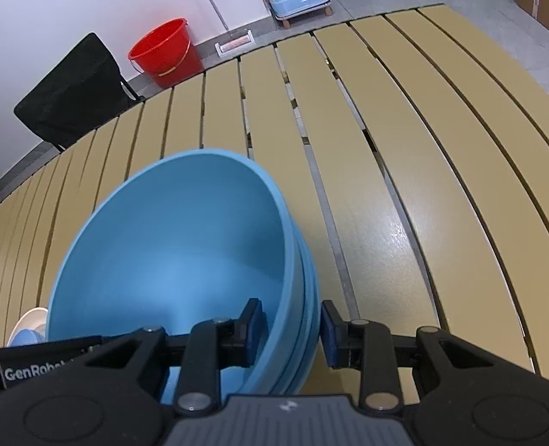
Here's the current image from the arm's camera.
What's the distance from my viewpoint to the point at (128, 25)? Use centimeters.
127.2
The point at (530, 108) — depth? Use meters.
0.229
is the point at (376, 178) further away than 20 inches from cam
No.
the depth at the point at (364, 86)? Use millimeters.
313
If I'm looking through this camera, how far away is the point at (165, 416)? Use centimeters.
5.1
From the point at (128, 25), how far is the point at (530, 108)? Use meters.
1.704
